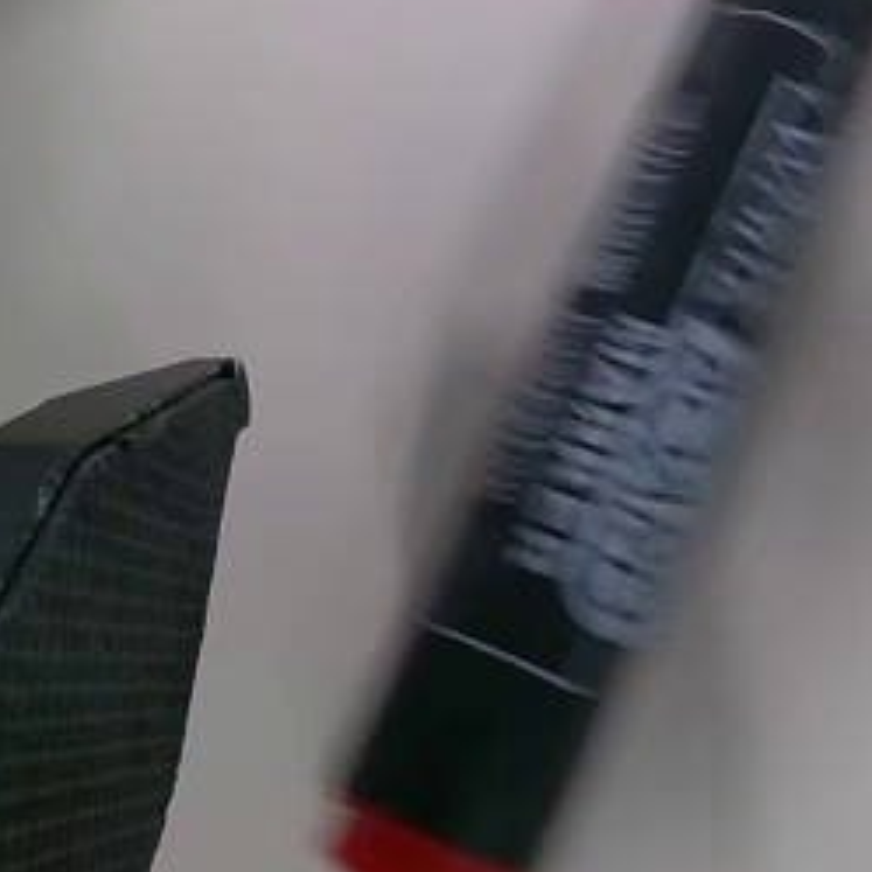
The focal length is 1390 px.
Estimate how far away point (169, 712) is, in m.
0.084
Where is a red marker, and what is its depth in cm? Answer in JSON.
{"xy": [670, 320], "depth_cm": 11.4}
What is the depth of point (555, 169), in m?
0.131
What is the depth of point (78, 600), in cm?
7.1
